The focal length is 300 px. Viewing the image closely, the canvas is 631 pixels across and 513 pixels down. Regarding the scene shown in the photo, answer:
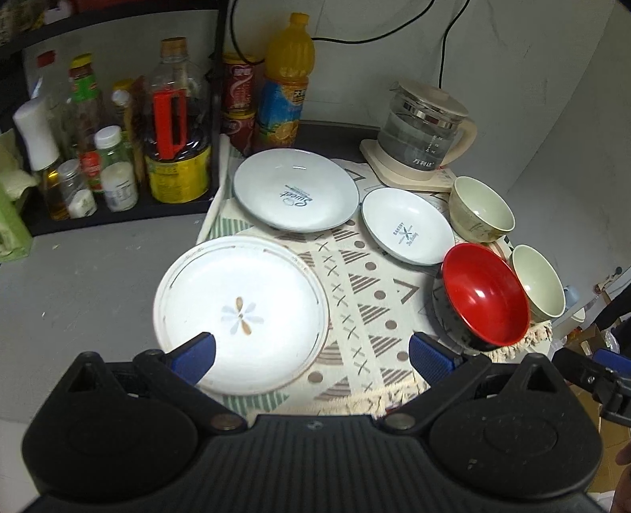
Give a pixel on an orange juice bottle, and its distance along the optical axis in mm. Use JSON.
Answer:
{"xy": [285, 81], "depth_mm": 424}

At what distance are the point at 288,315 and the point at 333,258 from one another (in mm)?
116

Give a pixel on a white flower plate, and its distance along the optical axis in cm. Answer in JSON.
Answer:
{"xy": [240, 312], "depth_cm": 34.6}

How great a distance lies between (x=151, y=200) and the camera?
1.362 ft

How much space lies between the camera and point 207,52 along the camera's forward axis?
39.2cm

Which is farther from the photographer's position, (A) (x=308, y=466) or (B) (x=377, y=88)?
(B) (x=377, y=88)

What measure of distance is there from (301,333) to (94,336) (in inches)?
10.38

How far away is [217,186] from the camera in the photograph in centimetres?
40.7

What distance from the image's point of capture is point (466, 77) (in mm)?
576

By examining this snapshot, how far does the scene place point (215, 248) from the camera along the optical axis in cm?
37.0

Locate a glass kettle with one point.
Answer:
(424, 134)

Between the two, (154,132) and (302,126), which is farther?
(302,126)

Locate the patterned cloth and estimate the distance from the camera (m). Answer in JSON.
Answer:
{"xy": [356, 301], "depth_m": 0.399}

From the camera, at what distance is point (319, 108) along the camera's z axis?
1.908 feet

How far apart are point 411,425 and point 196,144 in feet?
1.324

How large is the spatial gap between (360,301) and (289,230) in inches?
5.40

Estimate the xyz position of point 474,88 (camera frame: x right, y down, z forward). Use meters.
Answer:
(0.416, -0.443, 0.609)

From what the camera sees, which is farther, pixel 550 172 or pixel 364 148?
pixel 550 172

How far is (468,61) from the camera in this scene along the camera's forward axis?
53.6 cm

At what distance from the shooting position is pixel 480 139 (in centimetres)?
77.1

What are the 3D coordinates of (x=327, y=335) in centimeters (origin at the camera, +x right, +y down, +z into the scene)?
(1.3, 8.8, 32.6)

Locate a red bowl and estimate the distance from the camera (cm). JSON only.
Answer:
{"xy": [486, 299], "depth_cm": 42.1}
